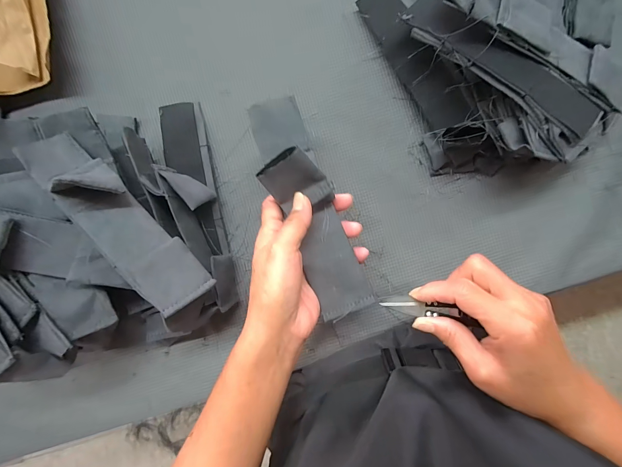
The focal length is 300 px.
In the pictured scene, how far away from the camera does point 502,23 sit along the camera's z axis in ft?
0.773

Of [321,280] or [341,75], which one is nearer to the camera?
[321,280]

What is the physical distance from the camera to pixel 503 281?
0.199 meters

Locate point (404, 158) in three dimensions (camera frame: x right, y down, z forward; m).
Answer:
(0.102, -0.081, 0.326)

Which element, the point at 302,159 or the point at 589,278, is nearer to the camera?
the point at 302,159

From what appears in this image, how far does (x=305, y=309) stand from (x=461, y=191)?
217 mm

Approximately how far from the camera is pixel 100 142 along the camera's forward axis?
287 millimetres

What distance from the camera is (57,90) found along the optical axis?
0.338m

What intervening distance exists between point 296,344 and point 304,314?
22 millimetres

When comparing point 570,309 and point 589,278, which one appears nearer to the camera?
point 589,278

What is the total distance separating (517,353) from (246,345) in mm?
174

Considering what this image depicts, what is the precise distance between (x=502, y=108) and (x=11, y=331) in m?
0.439

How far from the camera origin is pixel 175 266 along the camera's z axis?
0.802ft

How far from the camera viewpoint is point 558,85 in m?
0.244

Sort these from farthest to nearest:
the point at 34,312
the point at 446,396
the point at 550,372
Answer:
the point at 34,312
the point at 446,396
the point at 550,372

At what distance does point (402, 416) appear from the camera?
185mm

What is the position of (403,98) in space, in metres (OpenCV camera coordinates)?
(0.100, -0.146, 0.324)

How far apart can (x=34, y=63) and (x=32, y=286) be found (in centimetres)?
22.6

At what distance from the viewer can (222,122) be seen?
0.333 meters

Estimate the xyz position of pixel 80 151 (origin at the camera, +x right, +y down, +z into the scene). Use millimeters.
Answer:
(-208, -75, 279)

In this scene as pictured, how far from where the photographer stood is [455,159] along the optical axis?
31.0 cm

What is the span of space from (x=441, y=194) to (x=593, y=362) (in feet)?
4.177

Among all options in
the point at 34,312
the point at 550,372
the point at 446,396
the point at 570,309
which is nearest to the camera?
the point at 550,372
